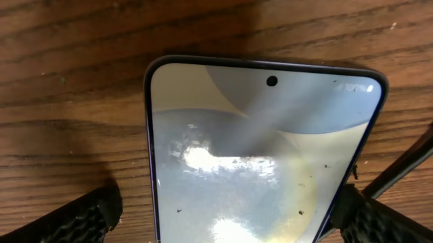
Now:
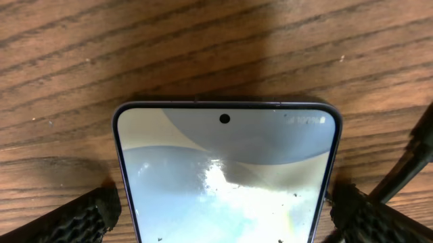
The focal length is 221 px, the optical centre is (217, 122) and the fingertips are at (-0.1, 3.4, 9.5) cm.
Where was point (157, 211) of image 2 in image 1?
[180, 182]
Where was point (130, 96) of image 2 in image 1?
[161, 53]
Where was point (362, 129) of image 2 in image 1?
[395, 104]
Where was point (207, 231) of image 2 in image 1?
[229, 203]
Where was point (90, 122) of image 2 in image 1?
[110, 81]
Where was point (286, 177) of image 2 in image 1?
[321, 147]
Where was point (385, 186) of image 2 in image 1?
[402, 162]
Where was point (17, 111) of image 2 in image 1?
[24, 62]
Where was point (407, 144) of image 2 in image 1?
[432, 121]
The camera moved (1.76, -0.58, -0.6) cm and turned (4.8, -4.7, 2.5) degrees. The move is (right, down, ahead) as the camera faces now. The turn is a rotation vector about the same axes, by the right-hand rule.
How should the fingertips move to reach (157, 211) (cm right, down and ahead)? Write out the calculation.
In image 1: (180, 182)
Lens distortion: small
With the camera's turn undone = (180, 182) rotated by (-4.8, 4.7, -2.5) degrees = (201, 203)
Disparity in x = 201 − 157 = 44 px
Pixels from centre = 201 − 217 = -16 px
Depth = (focal length × move right − pixels from centre × move ahead) / disparity = (221 × 1.76 − (-16) × (-0.6)) / 44 = (388.96 − 9.6) / 44 = 379.36 / 44 = 8.6 cm
Right of the camera = (x − centre x) × depth / focal length = (157 − 217) × 8.6 / 221 = -2.3 cm
Down from the camera = (y − centre y) × depth / focal length = (211 − 122) × 8.6 / 221 = 3.5 cm
From the fingertips = (right, down, depth) − fingertips = (-2.3, 3.5, 8.6) − (-0.1, 3.4, 9.5) = (-2.2, 0.1, -0.9) cm
Between the fingers? maybe
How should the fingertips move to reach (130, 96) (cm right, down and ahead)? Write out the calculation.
In image 1: (161, 53)
Lens distortion: small
With the camera's turn undone = (161, 53) rotated by (-4.8, 4.7, -2.5) degrees = (179, 76)
Disparity in x = 179 − 130 = 49 px
Pixels from centre = 179 − 217 = -38 px
Depth = (focal length × move right − pixels from centre × move ahead) / disparity = (221 × 1.76 − (-38) × (-0.6)) / 49 = (388.96 − 22.8) / 49 = 366.16 / 49 = 7.5 cm
Right of the camera = (x − centre x) × depth / focal length = (130 − 217) × 7.5 / 221 = -3.0 cm
Down from the camera = (y − centre y) × depth / focal length = (96 − 122) × 7.5 / 221 = -0.9 cm
From the fingertips = (right, down, depth) − fingertips = (-3.0, -0.9, 7.5) − (-0.1, 3.4, 9.5) = (-2.9, -4.3, -2.0) cm
Between the fingers? no
